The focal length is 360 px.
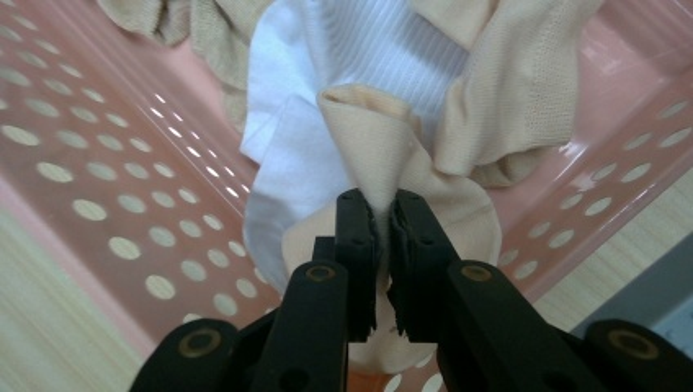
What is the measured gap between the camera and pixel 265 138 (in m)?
0.143

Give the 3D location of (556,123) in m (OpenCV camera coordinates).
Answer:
(0.073, -0.025, 0.122)

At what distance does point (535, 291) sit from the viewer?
105 mm

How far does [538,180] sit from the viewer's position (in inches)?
5.77

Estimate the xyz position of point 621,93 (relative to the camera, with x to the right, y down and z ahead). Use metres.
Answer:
(0.111, -0.042, 0.142)

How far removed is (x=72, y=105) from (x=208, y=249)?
0.244 feet

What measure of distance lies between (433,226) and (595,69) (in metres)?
0.114

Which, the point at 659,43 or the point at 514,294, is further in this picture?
the point at 659,43

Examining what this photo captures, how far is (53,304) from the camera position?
183 millimetres

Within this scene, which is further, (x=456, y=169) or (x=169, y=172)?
(x=169, y=172)

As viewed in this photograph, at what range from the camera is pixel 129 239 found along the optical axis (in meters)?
0.103

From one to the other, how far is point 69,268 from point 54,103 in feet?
0.235

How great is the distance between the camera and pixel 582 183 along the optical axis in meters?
0.133

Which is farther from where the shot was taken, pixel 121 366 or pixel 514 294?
pixel 121 366

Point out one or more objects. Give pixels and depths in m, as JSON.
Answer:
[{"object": "white sock", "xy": [368, 49], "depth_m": 0.131}]

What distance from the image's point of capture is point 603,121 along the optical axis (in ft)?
0.468

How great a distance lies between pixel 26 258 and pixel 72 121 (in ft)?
0.355

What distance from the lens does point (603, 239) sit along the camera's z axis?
0.333 ft
